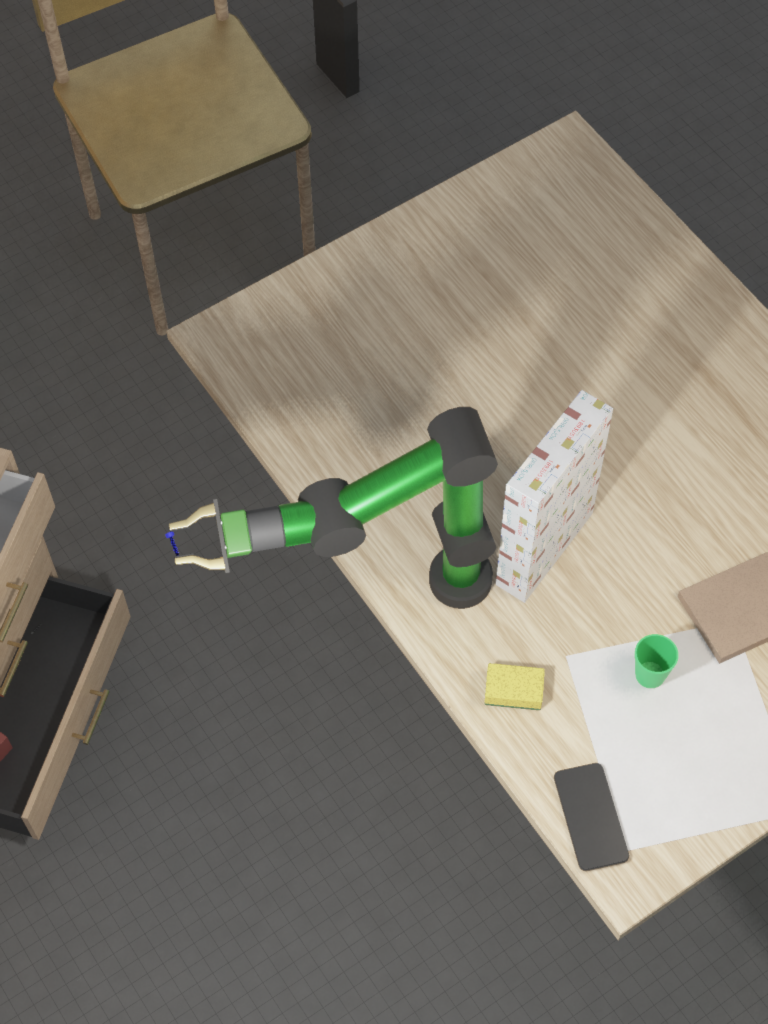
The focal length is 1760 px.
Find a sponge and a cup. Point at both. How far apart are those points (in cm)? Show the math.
Sponge: at (514, 686), depth ≈ 265.0 cm
Cup: at (654, 660), depth ≈ 269.5 cm
Offset across the image ≈ 22.1 cm
Depth offset = 269.5 − 265.0 = 4.5 cm
Straight-line distance = √(offset across the image² + depth offset²) = √(22.1² + 4.5²) = 22.6 cm
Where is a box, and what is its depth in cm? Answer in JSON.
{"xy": [552, 495], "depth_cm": 252.8}
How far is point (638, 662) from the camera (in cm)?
262.1
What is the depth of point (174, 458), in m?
3.840
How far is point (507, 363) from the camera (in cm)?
298.0
